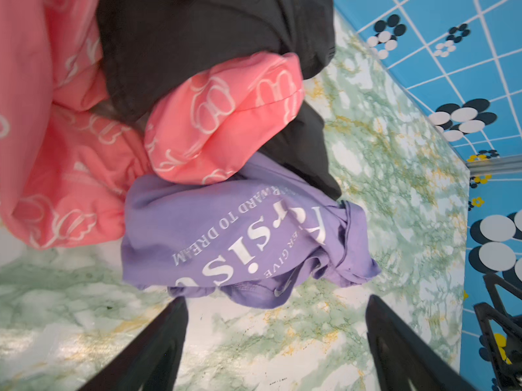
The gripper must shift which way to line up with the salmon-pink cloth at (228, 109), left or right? For the salmon-pink cloth at (228, 109), it's left.
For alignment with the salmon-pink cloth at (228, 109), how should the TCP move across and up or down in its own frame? The gripper should go 0.035 m to the left and 0.058 m up.
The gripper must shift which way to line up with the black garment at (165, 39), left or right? For the black garment at (165, 39), it's left.
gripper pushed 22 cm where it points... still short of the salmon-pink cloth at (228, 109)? No
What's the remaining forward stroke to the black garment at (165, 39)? About 0.145 m along the axis.
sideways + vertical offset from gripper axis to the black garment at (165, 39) In the tool frame, pointing the fingers straight at the black garment at (165, 39) calls for a shift of 0.086 m to the left and 0.104 m up.
